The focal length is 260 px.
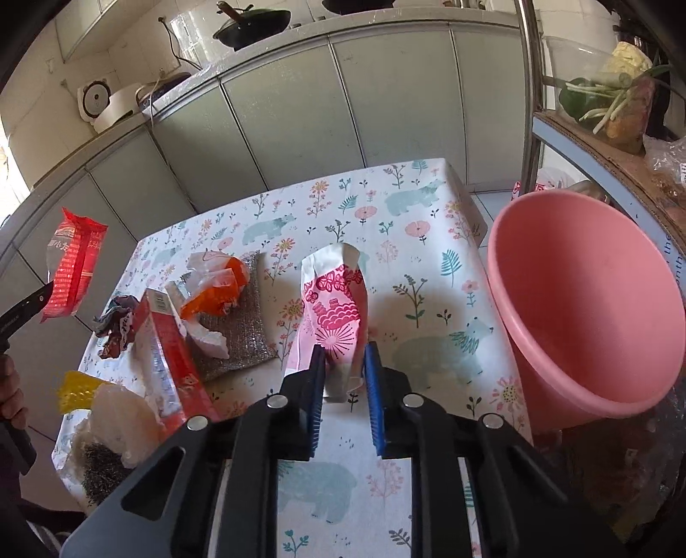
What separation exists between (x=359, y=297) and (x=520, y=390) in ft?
0.353

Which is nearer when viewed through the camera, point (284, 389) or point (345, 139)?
point (284, 389)

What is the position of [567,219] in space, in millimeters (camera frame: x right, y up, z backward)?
(247, 69, -207)

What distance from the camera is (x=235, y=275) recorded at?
0.645ft

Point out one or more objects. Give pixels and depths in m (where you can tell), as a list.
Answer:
- floral tabletop [429, 275]: 0.193 m
- pink-printed white packet [335, 313]: 0.128 m
- pink basin [592, 326]

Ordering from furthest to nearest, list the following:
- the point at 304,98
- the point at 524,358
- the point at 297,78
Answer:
1. the point at 304,98
2. the point at 297,78
3. the point at 524,358

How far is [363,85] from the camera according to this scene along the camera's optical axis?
0.689m

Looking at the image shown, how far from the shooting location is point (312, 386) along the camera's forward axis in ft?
0.291

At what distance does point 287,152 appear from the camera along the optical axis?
88.3 centimetres

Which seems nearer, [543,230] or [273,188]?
[543,230]

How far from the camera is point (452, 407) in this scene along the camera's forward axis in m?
0.127

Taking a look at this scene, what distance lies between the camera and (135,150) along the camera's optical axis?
678 millimetres

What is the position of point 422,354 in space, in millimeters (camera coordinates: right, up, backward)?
(49, -44, -154)

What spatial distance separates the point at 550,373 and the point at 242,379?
203 mm

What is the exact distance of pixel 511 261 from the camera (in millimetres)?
214

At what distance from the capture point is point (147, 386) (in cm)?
14.0

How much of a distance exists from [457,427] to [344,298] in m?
0.079
